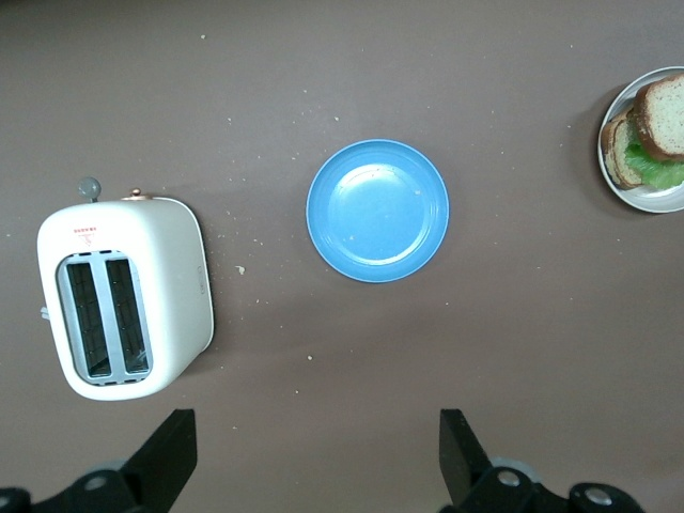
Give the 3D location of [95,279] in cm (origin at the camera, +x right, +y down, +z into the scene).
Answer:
(-26.8, 2.0, 44.1)

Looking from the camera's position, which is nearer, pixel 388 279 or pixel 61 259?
pixel 61 259

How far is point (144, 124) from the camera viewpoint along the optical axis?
1.869 ft

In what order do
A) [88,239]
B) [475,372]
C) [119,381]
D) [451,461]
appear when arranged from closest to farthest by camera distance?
[451,461], [88,239], [119,381], [475,372]

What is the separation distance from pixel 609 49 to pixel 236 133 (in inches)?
21.03

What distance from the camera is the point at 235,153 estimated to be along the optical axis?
58.0 cm

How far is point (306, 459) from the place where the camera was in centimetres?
65.4

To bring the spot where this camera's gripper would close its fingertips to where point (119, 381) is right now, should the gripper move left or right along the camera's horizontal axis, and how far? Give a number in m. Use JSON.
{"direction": "left", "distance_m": 0.242}

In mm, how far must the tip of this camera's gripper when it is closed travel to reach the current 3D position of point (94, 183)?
405

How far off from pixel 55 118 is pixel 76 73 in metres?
0.07

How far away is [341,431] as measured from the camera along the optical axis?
64.9cm

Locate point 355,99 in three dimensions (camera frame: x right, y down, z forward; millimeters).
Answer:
(14, -224, 574)

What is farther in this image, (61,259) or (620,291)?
(620,291)

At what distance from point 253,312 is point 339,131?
290mm

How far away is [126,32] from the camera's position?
551mm

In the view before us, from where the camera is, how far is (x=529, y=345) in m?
0.64

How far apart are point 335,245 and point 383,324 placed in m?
0.14

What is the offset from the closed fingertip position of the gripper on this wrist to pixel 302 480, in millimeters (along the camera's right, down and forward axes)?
(-58, 289, 496)

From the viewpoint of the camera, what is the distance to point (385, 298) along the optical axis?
0.62 m

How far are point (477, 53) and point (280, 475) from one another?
696mm

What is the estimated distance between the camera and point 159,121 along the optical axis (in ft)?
1.87

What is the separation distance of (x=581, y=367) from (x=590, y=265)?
0.16 meters

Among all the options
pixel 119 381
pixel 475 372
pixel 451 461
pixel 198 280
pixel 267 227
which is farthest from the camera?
pixel 475 372

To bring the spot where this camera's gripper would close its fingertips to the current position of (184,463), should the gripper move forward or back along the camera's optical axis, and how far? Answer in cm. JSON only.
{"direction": "back", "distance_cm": 2.4}

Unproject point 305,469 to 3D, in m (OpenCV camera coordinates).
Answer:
(-0.065, 0.333, 0.657)

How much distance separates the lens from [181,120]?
22.45 inches
